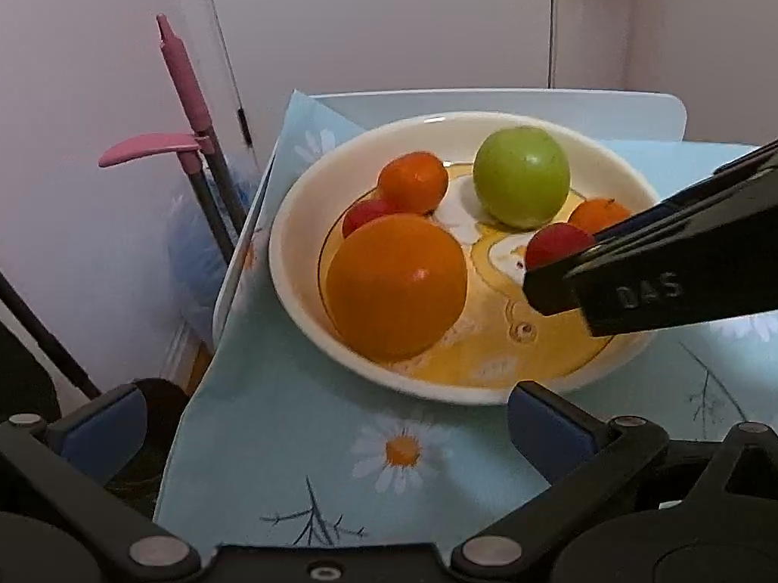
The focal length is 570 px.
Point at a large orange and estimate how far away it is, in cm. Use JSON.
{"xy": [398, 277], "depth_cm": 22.2}
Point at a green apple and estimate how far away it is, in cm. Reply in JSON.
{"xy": [520, 172], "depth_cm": 27.0}
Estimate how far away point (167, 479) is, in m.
0.20
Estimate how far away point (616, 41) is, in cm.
108.5
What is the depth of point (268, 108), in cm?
136.3
